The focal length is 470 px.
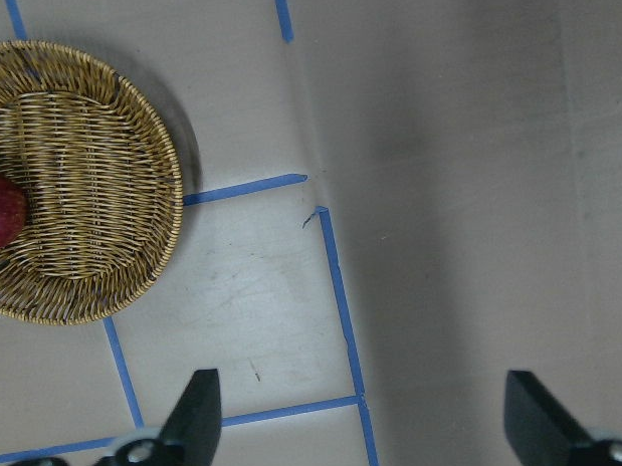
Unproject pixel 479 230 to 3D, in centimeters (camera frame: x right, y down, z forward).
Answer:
(16.3, -0.2, 44.9)

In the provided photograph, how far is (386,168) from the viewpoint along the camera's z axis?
0.439 metres

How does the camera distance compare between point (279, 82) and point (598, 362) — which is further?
point (598, 362)

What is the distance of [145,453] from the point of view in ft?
0.337

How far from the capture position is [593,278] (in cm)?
45.6

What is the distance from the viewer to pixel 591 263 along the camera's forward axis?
45.3 cm

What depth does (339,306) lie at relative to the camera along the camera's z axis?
0.472 meters

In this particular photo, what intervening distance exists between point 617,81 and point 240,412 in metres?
0.488

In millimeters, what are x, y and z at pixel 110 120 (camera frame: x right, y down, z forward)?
(-184, -104, 433)

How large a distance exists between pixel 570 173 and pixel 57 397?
1.865ft

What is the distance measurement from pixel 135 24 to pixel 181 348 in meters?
0.315

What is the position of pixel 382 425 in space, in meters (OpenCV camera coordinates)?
(0.076, 0.205, 0.499)

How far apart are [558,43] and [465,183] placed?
0.473 ft

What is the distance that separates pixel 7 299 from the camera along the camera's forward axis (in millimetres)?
454

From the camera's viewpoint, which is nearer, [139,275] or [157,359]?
[139,275]

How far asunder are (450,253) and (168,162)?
0.277 m

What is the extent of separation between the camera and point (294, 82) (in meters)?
0.425

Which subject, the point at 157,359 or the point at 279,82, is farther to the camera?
the point at 157,359

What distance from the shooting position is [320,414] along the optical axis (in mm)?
500

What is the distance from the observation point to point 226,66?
0.424 meters

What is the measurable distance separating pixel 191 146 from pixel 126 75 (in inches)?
3.33
